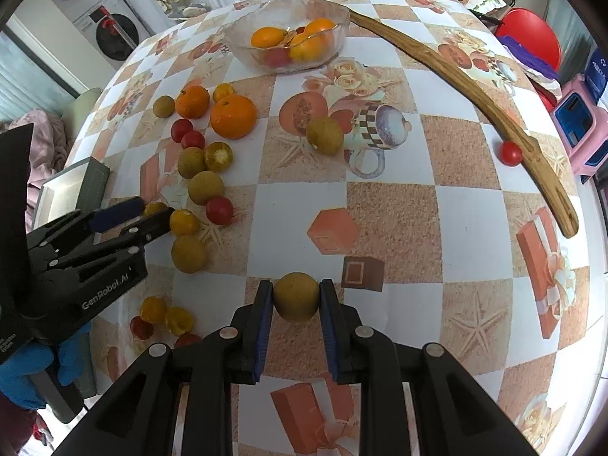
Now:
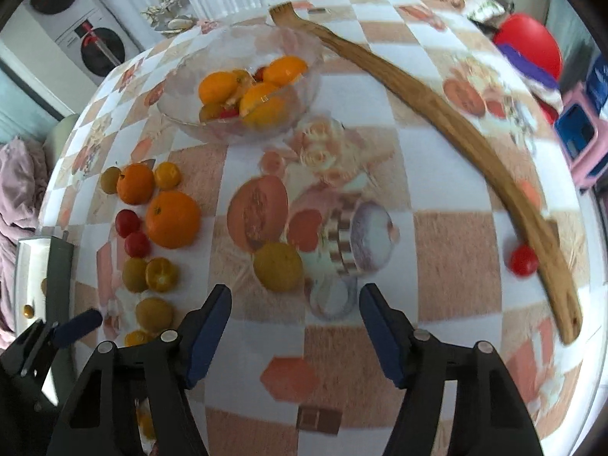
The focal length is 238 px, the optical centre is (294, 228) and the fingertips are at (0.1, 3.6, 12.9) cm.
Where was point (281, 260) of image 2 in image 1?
[330, 123]
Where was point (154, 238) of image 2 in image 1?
[216, 128]
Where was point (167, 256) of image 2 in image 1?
[226, 142]
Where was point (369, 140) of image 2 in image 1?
[384, 74]
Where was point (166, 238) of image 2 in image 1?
[227, 128]
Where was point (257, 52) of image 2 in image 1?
[294, 18]
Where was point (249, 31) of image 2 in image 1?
[287, 3]
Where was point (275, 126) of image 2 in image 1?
[315, 61]
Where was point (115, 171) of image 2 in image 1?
[168, 99]
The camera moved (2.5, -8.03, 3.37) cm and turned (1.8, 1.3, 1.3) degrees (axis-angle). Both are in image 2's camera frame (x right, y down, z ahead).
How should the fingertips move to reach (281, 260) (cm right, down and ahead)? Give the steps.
In image 1: (330, 123)
Lens distortion: too large to triangulate
Depth ≈ 11.4 cm
Right of the camera = (x - centre x) * depth / focal length = (281 - 294) * 11.4 / 238 = -0.6 cm
Down from the camera = (y - centre y) * depth / focal length = (260 - 228) * 11.4 / 238 = 1.5 cm
From the fingertips = (right, down, depth) - fingertips = (-0.6, 1.5, 11.4) - (0.1, 3.6, 12.9) = (-0.7, -2.1, -1.5) cm
Between the fingers? no
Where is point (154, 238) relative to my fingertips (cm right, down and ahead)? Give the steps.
In image 1: (216, 128)
Lens distortion: too large to triangulate
Depth ≈ 13.5 cm
Right of the camera ≈ -9.1 cm
Down from the camera ≈ 0.7 cm
From the fingertips = (right, down, depth) - fingertips = (-9.1, 0.7, 13.5) - (0.1, 3.6, 12.9) = (-9.2, -2.9, 0.6) cm
Between the fingers? no
